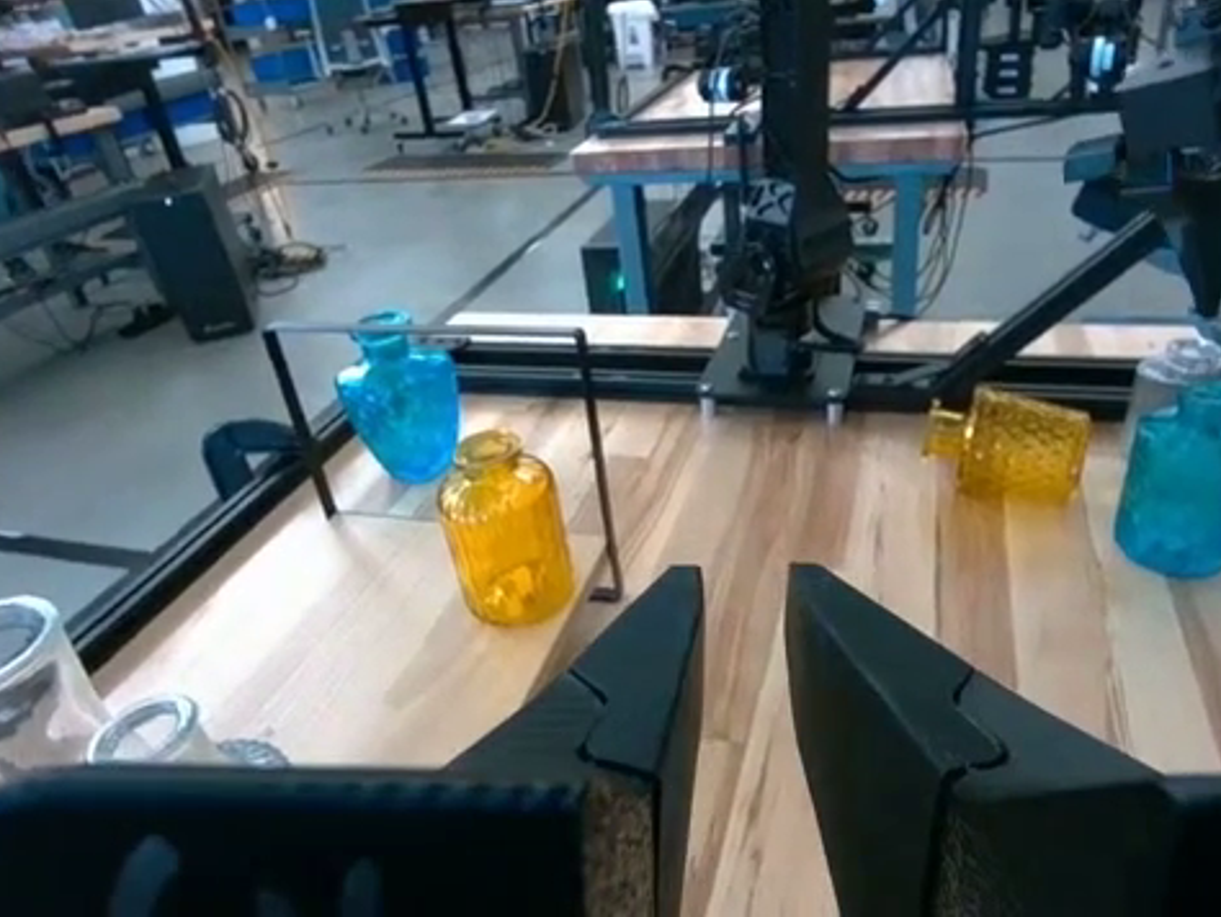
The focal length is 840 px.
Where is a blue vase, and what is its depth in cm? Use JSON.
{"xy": [400, 390], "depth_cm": 62.2}
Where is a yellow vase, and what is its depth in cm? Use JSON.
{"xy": [498, 493], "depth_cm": 42.0}
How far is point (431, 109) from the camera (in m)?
6.153
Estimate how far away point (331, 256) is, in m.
4.167
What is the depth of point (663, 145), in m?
1.706
